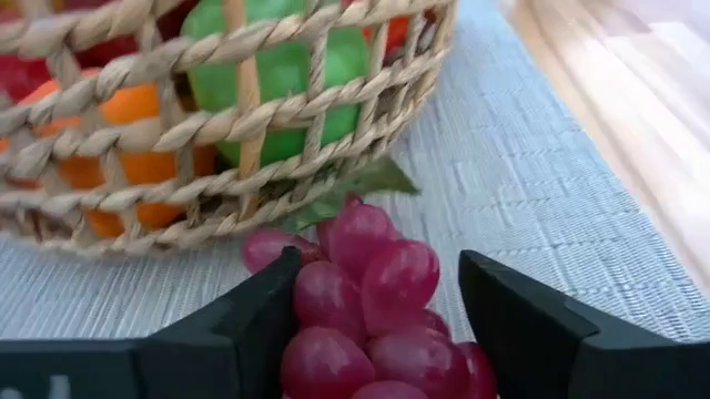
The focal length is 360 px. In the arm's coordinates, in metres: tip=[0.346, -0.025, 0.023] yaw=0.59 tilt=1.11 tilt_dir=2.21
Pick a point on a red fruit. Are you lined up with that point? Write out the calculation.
Red fruit: at (326, 366)
Spot straight below the gripper: (387, 264)
Error right in the image ≈ -0.015 m
Error up in the image ≈ -0.033 m
Image right, in the arm's axes = (cos(yaw), sin(yaw)) = (cos(0.59), sin(0.59)) = (0.831, 0.556)
Image up, in the arm's axes = (-sin(yaw), cos(yaw)) = (-0.556, 0.831)
Move = error right * image right + error up * image up = -0.015 * (0.831, 0.556) + (-0.033) * (-0.556, 0.831) = (0.006, -0.036) m
Target = tip + move = (0.346, -0.025) + (0.006, -0.036) = (0.352, -0.061) m
Distance to move = sqrt(0.006^2 + (-0.036)^2) = 0.036 m
Lined up (within 0.02 m)? 0.036 >= 0.02, so no
